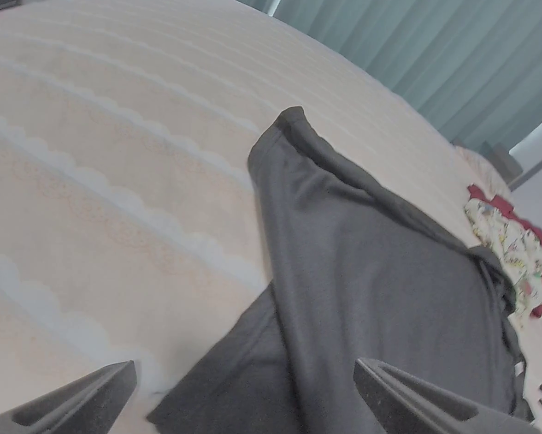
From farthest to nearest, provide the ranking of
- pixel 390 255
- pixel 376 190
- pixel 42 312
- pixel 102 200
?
1. pixel 376 190
2. pixel 390 255
3. pixel 102 200
4. pixel 42 312

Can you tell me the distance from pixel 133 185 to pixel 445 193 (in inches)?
23.14

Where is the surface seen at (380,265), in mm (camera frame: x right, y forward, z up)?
(100, 205, -42)

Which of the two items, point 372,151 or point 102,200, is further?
point 372,151

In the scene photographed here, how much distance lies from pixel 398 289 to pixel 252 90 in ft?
0.961

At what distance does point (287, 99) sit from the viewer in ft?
1.106

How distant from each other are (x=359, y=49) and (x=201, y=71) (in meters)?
1.382

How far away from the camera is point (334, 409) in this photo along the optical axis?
108mm

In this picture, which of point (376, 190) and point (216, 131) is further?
point (376, 190)

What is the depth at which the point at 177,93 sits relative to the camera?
0.226 metres

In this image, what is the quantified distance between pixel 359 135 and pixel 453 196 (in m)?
0.323

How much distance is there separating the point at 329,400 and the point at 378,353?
0.058 metres

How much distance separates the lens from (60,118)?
0.469 feet

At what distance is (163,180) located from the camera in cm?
15.5

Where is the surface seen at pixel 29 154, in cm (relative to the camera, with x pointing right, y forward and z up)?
(-16.3, 11.4, 5.0)

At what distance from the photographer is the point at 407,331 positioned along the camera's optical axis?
0.575ft

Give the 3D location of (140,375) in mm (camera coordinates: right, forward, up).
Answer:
(-59, 84, -71)

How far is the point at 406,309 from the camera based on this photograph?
0.190 metres

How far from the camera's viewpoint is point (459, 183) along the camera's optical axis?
24.95 inches

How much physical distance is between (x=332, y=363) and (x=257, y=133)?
214mm

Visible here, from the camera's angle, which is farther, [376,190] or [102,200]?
[376,190]

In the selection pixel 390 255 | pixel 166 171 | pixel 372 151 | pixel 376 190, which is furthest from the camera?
pixel 372 151

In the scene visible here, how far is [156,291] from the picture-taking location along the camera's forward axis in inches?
4.35
